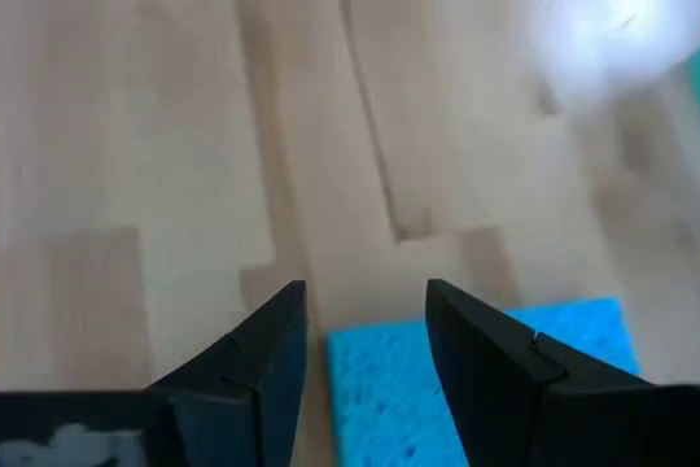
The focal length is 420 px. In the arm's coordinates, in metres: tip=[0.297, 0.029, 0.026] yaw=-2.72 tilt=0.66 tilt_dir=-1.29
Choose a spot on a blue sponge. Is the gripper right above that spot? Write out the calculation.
Blue sponge: at (393, 392)
Where the gripper would land: (352, 317)
Error right in the picture: about 0.013 m
Error up in the picture: about -0.025 m
Picture right, in the arm's axes = (cos(yaw), sin(yaw)) = (cos(-2.72), sin(-2.72)) = (-0.912, -0.409)
Picture up, in the arm's axes = (-sin(yaw), cos(yaw)) = (0.409, -0.912)
Move = error right * picture right + error up * picture up = 0.013 * (-0.912, -0.409) + (-0.025) * (0.409, -0.912) = (-0.022, 0.017) m
Target = tip + move = (0.297, 0.029) + (-0.022, 0.017) = (0.275, 0.046) m
Length of the move = sqrt((-0.022)^2 + 0.017^2) = 0.028 m
Lined up (within 0.02 m)? 0.028 >= 0.02, so no
